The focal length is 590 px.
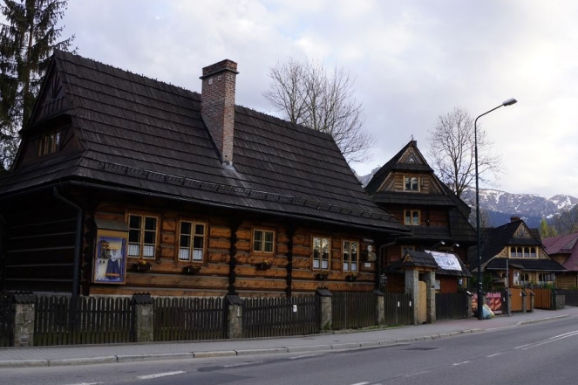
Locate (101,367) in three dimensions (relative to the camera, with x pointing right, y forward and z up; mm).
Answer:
(-3925, 12481, -3656)

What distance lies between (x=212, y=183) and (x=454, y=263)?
1595 cm

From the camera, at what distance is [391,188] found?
43.8 m

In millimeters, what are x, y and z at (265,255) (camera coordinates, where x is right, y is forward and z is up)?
(-937, 23657, -2511)

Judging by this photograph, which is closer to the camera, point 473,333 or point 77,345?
point 77,345

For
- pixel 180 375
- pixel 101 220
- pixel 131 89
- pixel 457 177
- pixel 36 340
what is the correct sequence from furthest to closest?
pixel 457 177, pixel 131 89, pixel 101 220, pixel 36 340, pixel 180 375

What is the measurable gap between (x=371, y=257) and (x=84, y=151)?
14.7 meters

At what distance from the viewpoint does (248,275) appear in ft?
75.2

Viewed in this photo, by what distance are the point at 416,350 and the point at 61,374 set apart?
991 centimetres

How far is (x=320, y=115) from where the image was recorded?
45.9m

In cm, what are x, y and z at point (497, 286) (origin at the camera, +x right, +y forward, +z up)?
(1985, 5554, -897)

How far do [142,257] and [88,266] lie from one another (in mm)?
1828

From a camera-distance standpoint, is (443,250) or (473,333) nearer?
(473,333)

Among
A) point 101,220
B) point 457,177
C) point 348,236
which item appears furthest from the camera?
point 457,177

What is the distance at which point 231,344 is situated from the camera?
1700cm

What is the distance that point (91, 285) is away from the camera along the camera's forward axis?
18095 mm

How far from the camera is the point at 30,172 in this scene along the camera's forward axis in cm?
2076

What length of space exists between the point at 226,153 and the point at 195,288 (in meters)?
5.67

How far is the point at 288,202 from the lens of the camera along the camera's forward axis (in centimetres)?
2370

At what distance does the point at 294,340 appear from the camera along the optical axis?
19.2m

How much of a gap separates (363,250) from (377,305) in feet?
13.5

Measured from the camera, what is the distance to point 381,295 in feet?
81.5

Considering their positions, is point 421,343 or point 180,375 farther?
point 421,343
